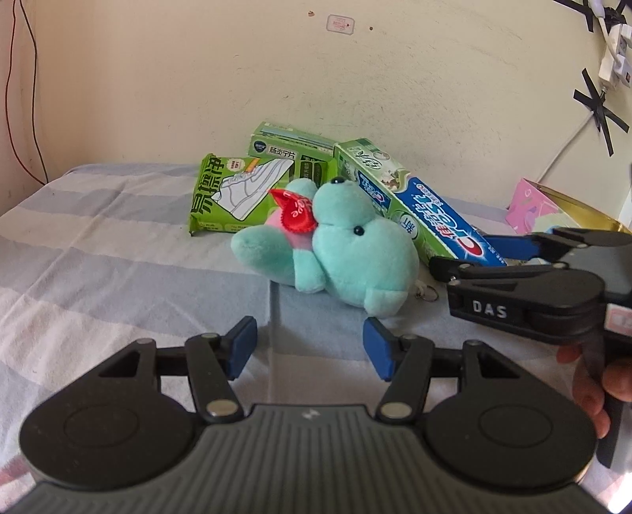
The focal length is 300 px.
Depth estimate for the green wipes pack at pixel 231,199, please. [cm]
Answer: 22.9 cm from the camera.
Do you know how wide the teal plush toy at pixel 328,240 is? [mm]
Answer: Roughly 64 mm.
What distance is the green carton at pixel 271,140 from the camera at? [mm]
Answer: It's about 290 mm away.
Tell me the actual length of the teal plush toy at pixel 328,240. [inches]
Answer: 3.7 in or so.
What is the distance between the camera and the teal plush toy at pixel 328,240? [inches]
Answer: About 6.1 in.
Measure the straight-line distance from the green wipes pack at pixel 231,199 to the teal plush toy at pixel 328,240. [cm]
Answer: About 10.9 cm, straight-line.
